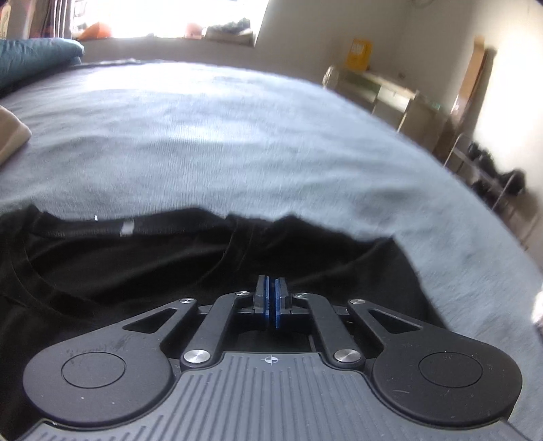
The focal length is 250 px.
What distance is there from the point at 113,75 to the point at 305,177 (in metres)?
0.71

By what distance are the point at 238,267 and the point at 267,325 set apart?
68 mm

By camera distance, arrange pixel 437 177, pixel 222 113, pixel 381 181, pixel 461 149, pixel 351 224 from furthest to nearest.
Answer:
pixel 461 149, pixel 437 177, pixel 222 113, pixel 381 181, pixel 351 224

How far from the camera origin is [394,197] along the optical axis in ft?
1.04

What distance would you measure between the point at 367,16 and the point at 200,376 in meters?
2.28

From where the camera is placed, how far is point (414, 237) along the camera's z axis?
25.2 cm

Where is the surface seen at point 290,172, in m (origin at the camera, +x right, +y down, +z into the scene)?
(0.020, -0.060, 0.292)

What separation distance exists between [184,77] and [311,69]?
1404 mm

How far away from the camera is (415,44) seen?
1446 mm

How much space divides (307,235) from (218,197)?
0.09 meters

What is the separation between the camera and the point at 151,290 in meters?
0.14

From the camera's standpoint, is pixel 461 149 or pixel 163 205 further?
pixel 461 149

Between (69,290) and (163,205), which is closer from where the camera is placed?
(69,290)

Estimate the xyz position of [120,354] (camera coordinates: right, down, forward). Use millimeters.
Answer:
(-46, 39, 60)

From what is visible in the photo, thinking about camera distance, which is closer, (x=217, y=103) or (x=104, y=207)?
(x=104, y=207)

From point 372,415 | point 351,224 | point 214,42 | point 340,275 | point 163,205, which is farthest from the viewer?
point 214,42

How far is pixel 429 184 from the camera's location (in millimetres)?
409

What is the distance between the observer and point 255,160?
0.962 feet

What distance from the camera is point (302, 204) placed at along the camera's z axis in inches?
9.70

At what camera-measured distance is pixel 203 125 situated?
344 millimetres

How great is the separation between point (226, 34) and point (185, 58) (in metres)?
0.35

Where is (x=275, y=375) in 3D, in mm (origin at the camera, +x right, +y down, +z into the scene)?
(1, 41, 60)

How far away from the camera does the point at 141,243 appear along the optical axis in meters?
0.16
